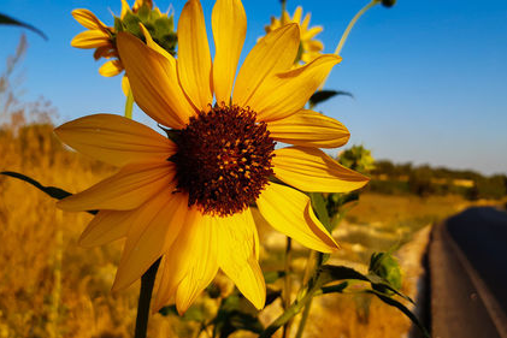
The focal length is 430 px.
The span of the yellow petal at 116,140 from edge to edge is 0.013 metres.
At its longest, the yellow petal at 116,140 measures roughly 0.033 metres.
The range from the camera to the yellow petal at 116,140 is 0.117 metres.
